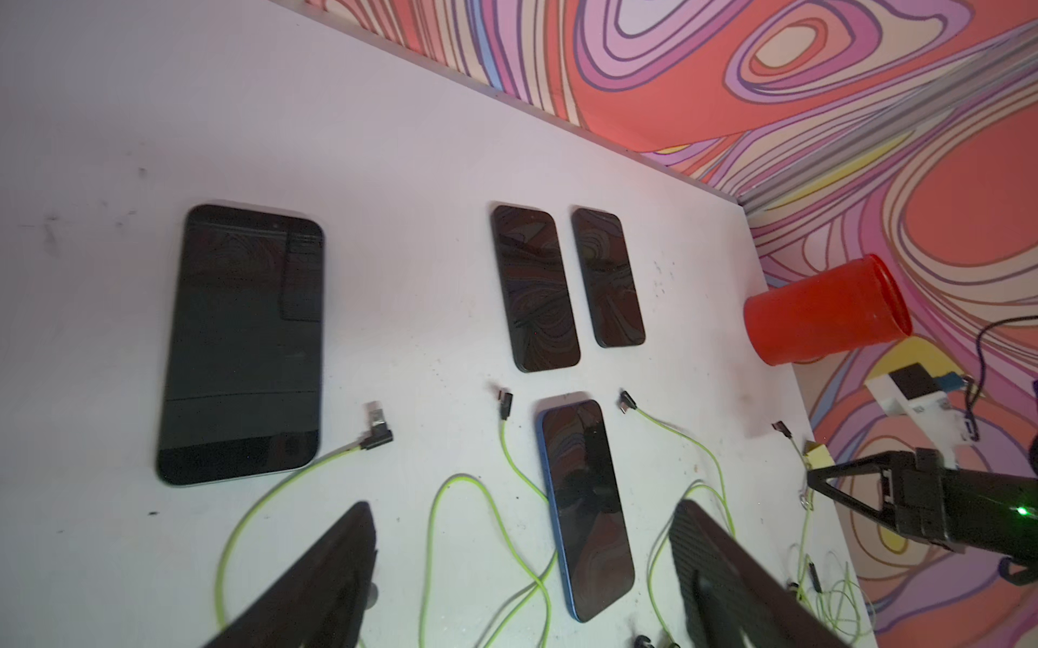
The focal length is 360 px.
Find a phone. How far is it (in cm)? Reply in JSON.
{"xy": [239, 424], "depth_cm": 19.5}
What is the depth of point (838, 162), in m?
0.593
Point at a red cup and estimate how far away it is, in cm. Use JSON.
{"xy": [841, 309], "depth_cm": 45.3}
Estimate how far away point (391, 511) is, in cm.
22.8
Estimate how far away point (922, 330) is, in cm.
51.1
